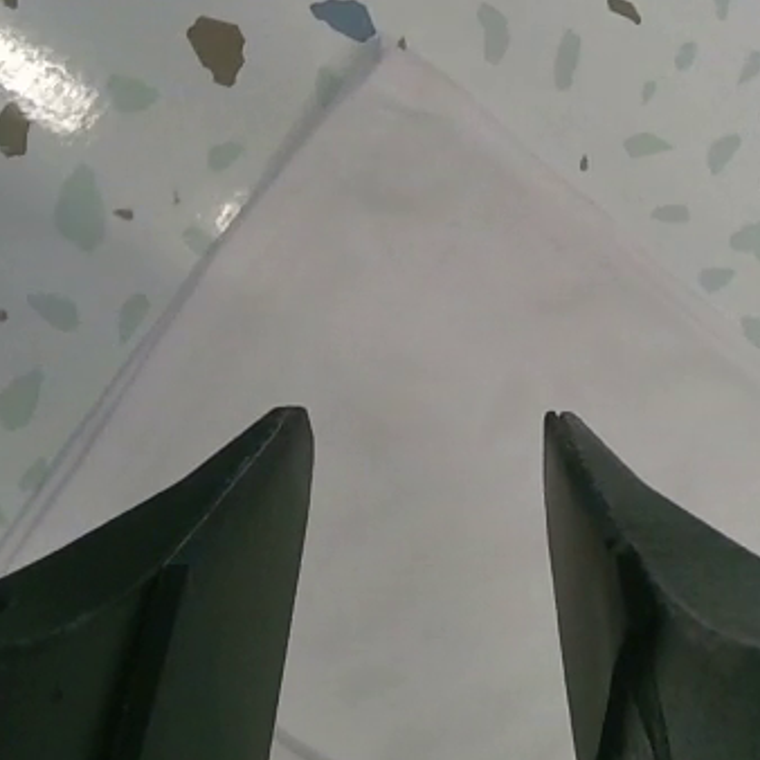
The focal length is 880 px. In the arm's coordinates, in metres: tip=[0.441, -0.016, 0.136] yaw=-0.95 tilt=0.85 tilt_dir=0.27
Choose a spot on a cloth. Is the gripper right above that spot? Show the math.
Cloth: at (414, 255)
Going straight down, the gripper lands at: (287, 343)
Error right in the picture: about 0.040 m
Error up in the picture: about 0.027 m
Picture right, in the arm's axes = (cos(yaw), sin(yaw)) = (cos(-0.95), sin(-0.95)) = (0.582, -0.813)
Picture up, in the arm's axes = (-sin(yaw), cos(yaw)) = (0.813, 0.582)
Move = error right * picture right + error up * picture up = 0.040 * (0.582, -0.813) + 0.027 * (0.813, 0.582) = (0.045, -0.017) m
Goal = tip + move = (0.441, -0.016) + (0.045, -0.017) = (0.486, -0.033) m
Length of the move = sqrt(0.045^2 + (-0.017)^2) = 0.048 m
Lined up (within 0.02 m)? 0.048 >= 0.02, so no
